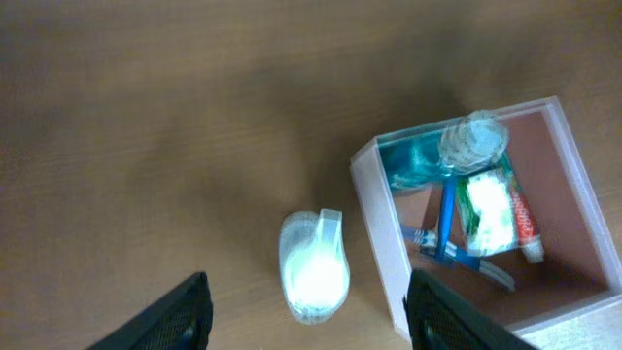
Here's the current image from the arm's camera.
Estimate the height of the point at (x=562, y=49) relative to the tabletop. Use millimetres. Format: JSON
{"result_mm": 0}
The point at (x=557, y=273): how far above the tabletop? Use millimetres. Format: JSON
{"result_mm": 26}
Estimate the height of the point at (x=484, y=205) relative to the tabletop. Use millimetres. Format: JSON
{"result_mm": 33}
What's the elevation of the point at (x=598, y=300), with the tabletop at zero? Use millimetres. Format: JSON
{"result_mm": 84}
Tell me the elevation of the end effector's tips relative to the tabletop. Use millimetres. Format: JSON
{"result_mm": 257}
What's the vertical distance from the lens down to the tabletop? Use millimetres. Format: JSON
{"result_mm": 356}
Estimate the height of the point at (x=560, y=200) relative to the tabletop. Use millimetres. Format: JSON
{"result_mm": 61}
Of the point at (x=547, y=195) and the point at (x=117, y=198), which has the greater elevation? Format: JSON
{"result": "point at (x=547, y=195)"}
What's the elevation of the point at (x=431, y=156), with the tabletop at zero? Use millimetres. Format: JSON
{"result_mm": 141}
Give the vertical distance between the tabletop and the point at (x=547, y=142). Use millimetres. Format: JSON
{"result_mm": 72}
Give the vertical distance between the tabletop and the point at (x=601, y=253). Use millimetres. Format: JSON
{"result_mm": 83}
